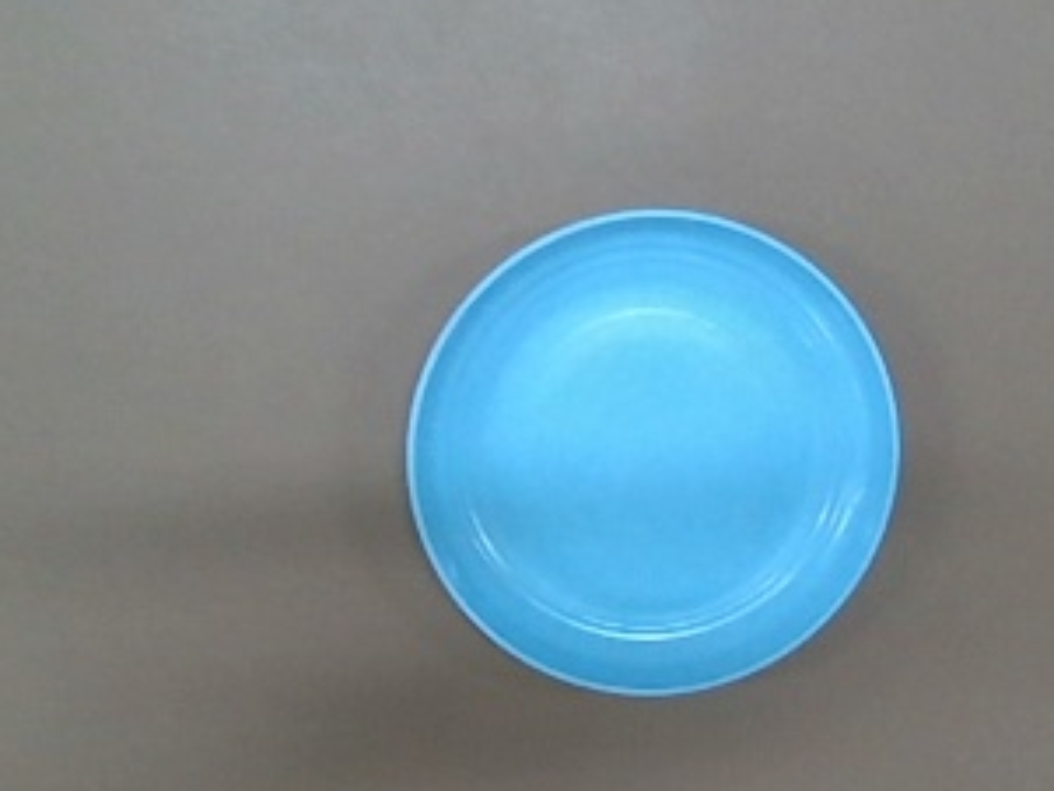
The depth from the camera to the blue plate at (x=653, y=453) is 562 mm.
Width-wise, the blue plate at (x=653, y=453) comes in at 198 mm.
